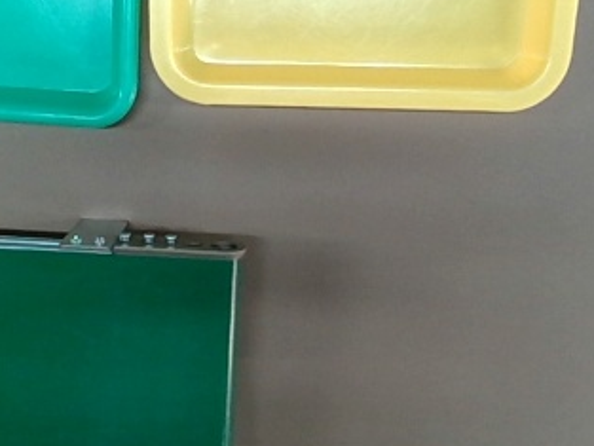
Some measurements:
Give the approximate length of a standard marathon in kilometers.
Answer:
About 42.2 kilometers
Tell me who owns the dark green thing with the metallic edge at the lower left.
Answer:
I can't tell who owns it from the photo.
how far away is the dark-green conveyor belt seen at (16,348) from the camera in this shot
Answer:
~46.1 centimetres.
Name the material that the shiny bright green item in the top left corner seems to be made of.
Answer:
Molded plastic
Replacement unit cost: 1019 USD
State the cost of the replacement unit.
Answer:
The replacement unit costs 1019 USD.
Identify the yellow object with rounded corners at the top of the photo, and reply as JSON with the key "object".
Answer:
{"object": "tray"}
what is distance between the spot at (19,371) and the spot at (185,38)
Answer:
~24.1 centimetres.
